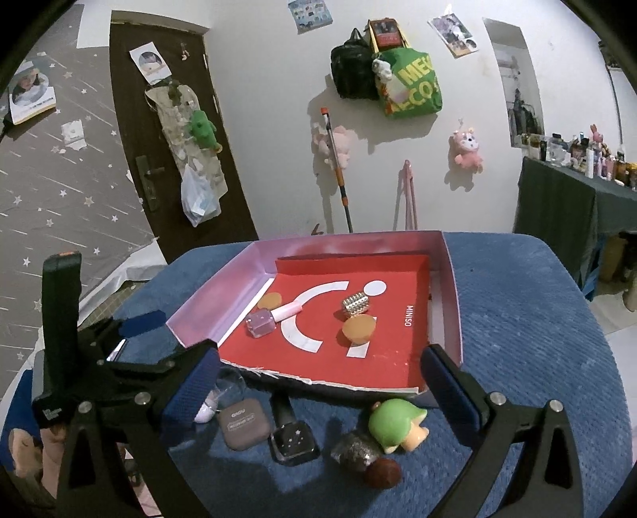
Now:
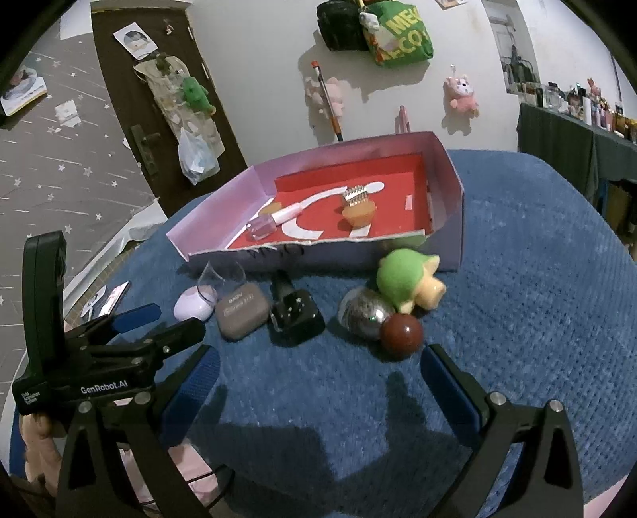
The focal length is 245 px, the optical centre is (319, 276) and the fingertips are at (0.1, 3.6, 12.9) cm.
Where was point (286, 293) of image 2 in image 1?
[287, 421]
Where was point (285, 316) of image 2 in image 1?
[285, 445]
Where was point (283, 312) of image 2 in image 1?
[283, 440]
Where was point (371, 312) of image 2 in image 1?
[360, 458]
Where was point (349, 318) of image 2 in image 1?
[340, 458]
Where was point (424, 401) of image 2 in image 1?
out of view
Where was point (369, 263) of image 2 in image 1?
[363, 397]
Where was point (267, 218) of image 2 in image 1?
[267, 316]
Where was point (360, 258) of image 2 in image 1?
[356, 395]
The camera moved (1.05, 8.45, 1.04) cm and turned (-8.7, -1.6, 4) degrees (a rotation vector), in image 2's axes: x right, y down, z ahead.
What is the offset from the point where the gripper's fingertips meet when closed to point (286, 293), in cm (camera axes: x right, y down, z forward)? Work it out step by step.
Match in image 1: (287, 421)
Lens distortion: too large to triangulate
Depth by eye ≈ 19.5 cm
Right of the camera = (x - centre x) * depth / focal length = (286 - 319) * 19.5 / 245 = -2.6 cm
Down from the camera = (y - centre y) * depth / focal length = (293 - 276) * 19.5 / 245 = 1.4 cm
From the fingertips = (right, down, depth) - fingertips = (-2.6, 1.4, 19.5) - (0.1, 3.6, 12.9) = (-2.7, -2.2, 6.6) cm
Would the fingertips close on that exact spot? no
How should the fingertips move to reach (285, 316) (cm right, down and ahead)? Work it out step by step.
Match in image 1: (285, 445)
Lens distortion: too large to triangulate
Depth by eye ≈ 17.3 cm
Right of the camera = (x - centre x) * depth / focal length = (285 - 319) * 17.3 / 245 = -2.4 cm
Down from the camera = (y - centre y) * depth / focal length = (316 - 276) * 17.3 / 245 = 2.8 cm
From the fingertips = (right, down, depth) - fingertips = (-2.4, 2.8, 17.3) - (0.1, 3.6, 12.9) = (-2.5, -0.8, 4.4) cm
Would the fingertips close on that exact spot? no
